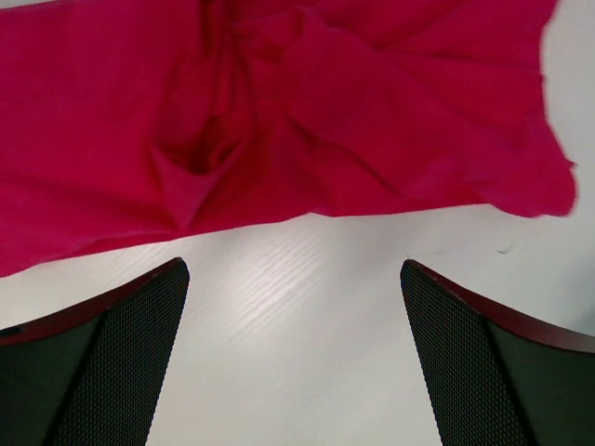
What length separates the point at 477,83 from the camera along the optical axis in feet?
0.795

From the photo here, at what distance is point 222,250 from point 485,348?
0.216 metres

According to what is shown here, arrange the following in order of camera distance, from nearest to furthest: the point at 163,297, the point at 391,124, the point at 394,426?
1. the point at 163,297
2. the point at 391,124
3. the point at 394,426

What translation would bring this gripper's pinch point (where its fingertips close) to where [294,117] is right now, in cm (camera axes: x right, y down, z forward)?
(0.0, -8.6, 8.7)

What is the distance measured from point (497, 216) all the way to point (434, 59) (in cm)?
13.7

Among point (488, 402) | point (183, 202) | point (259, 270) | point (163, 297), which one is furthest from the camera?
point (259, 270)

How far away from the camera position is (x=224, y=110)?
229mm

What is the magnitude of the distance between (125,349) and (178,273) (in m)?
0.044

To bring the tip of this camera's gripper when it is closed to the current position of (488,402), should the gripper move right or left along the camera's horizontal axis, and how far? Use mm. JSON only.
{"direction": "right", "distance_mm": 46}

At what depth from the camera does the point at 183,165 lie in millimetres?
213

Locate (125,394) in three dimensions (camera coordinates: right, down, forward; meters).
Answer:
(-0.047, 0.046, 0.097)

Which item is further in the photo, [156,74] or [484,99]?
[484,99]

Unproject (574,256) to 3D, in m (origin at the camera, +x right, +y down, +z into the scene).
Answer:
(0.235, 0.029, 0.308)

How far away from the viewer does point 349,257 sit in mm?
286

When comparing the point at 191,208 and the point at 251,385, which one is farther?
the point at 251,385

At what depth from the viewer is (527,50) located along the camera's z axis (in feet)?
0.807

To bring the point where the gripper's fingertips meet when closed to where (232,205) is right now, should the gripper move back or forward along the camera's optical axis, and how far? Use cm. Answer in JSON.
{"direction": "forward", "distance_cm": 9.8}

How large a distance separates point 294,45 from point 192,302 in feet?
0.644

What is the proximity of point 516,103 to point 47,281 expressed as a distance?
0.358 metres

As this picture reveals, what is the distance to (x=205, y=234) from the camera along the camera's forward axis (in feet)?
0.888

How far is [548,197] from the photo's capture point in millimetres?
266

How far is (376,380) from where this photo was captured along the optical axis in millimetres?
312

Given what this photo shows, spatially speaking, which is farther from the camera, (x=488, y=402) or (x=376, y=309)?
(x=376, y=309)

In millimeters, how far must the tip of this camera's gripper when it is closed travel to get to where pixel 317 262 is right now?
137

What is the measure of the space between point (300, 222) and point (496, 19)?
0.191 meters

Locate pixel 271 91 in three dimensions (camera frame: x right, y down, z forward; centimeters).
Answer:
(-1.7, -8.5, 23.5)

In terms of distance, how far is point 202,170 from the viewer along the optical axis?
220 millimetres
